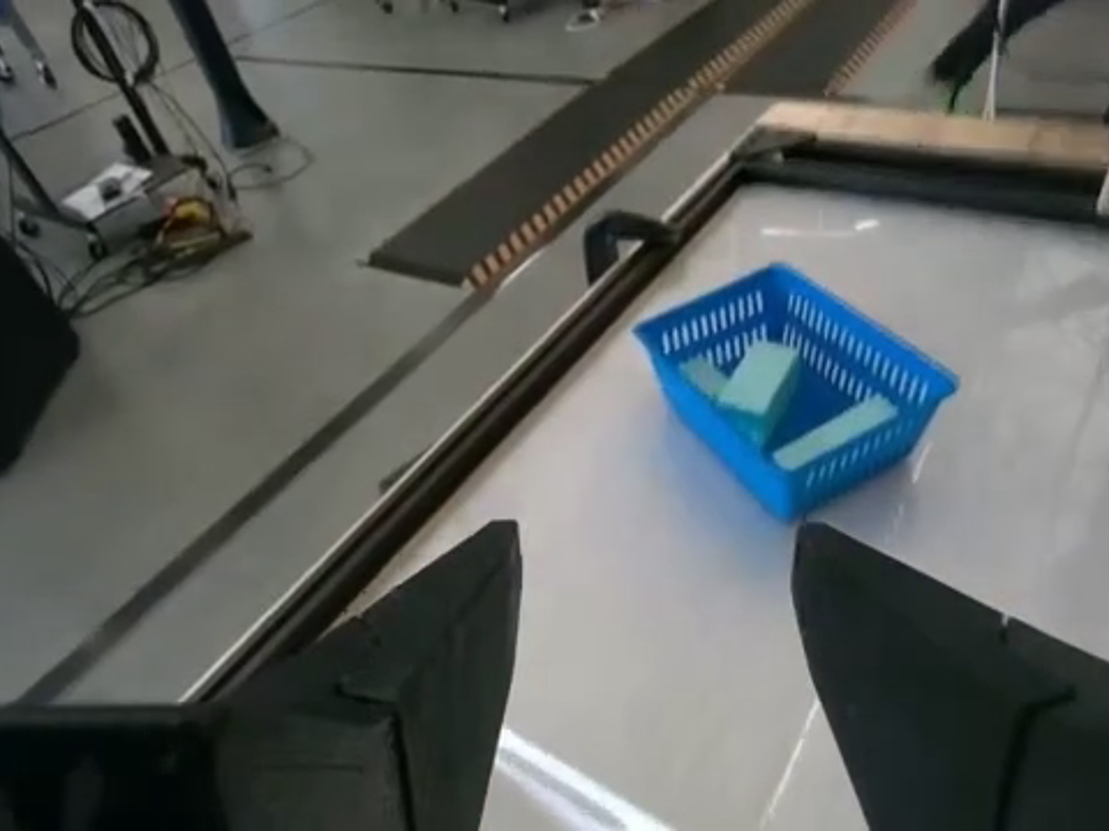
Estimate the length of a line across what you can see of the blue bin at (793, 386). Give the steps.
True size ≈ 15.4 cm
Edges: (715, 289), (884, 467)
Apparent size = √((884 - 715)² + (467 - 289)²) = 245 px
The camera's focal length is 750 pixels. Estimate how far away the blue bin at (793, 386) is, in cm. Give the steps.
Depth = focal length · true size / apparent size = 750 · 15.4 / 245 = 47.1 cm
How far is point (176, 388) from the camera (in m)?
2.11
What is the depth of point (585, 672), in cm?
36.6
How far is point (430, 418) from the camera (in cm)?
182.2
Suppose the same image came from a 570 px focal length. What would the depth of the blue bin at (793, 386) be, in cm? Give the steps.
Depth = focal length · true size / apparent size = 570 · 15.4 / 245 = 35.8 cm
